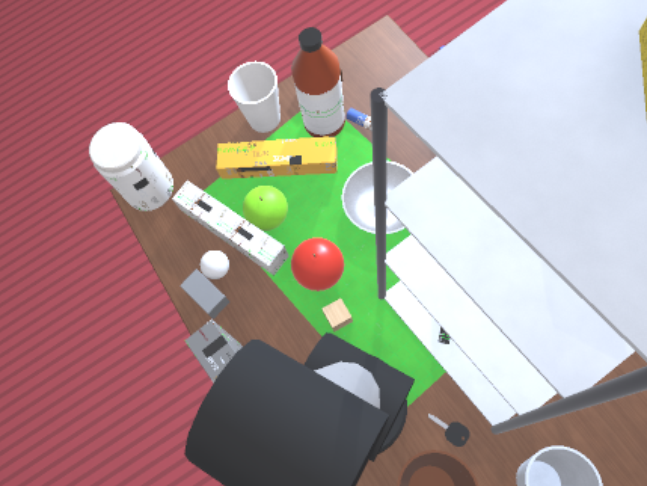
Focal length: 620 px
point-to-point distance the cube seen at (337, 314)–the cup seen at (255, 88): 15.0 inches.
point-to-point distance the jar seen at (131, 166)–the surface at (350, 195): 12.7 inches.
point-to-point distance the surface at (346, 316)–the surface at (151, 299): 43.3 inches.
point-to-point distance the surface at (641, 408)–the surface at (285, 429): 23.2 inches.
